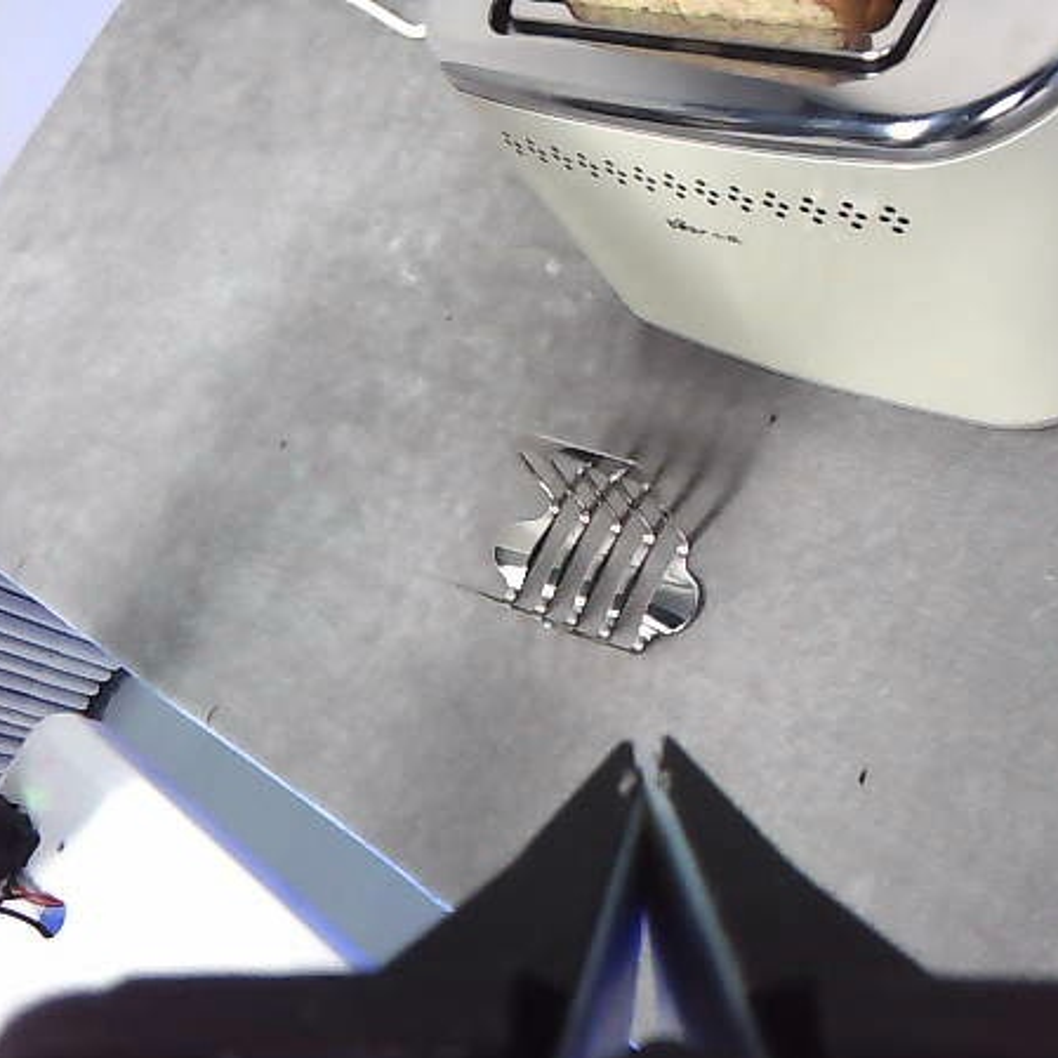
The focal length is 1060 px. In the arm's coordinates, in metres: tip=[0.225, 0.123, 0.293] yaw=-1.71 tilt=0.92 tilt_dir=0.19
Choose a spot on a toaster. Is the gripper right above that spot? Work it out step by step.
Toaster: pixel (865, 213)
Spot straight below the gripper: (971, 1016)
Error right in the image ≈ 0.016 m (measured in the arm's xy plane; from this camera angle, the point appears left of the landing spot)
Error up in the image ≈ 0.203 m
Image right, in the arm's axes = (cos(yaw), sin(yaw)) = (cos(-1.71), sin(-1.71)) = (-0.139, -0.990)
Image up, in the arm's axes = (-sin(yaw), cos(yaw)) = (0.990, -0.139)
Move = error right × image right + error up × image up = 0.016 × (-0.139, -0.990) + 0.203 × (0.990, -0.139) = (0.199, -0.044) m
Target = tip + move = (0.225, 0.123) + (0.199, -0.044) = (0.424, 0.079) m
Distance to move = √(0.199² + (-0.044)²) = 0.204 m
Lined up (within 0.02 m)? 0.204 ≥ 0.02, so no
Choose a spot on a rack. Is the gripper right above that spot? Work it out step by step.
Rack: pixel (597, 554)
Spot straight below the gripper: (971, 1016)
Error right in the image ≈ -0.141 m
Error up in the image ≈ 0.197 m
Image right, in the arm's axes = (cos(yaw), sin(yaw)) = (cos(-1.71), sin(-1.71)) = (-0.139, -0.990)
Image up, in the arm's axes = (-sin(yaw), cos(yaw)) = (0.990, -0.139)
Move = error right × image right + error up × image up = -0.141 × (-0.139, -0.990) + 0.197 × (0.990, -0.139) = (0.215, 0.112) m
Target = tip + move = (0.225, 0.123) + (0.215, 0.112) = (0.440, 0.235) m
Distance to move = √(0.215² + 0.112²) = 0.242 m
Lined up (within 0.02 m)? 0.242 ≥ 0.02, so no
